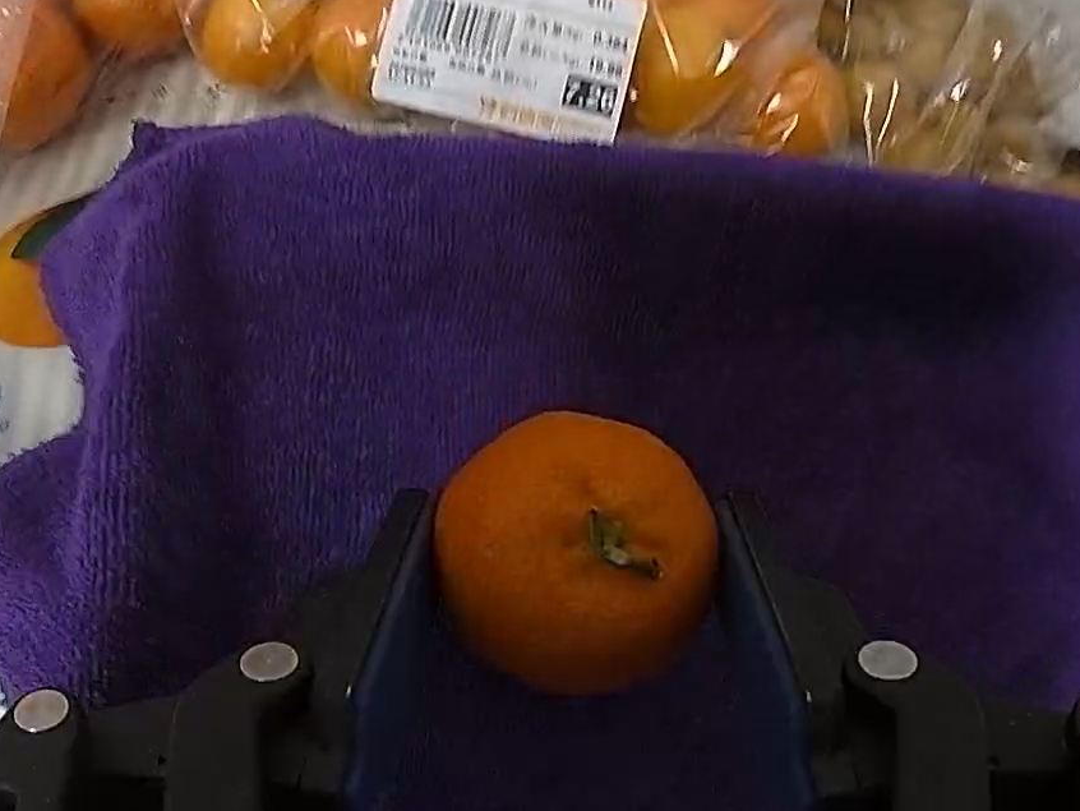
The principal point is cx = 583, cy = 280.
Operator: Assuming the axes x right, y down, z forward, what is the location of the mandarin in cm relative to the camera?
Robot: 0.0, 3.0, 9.6
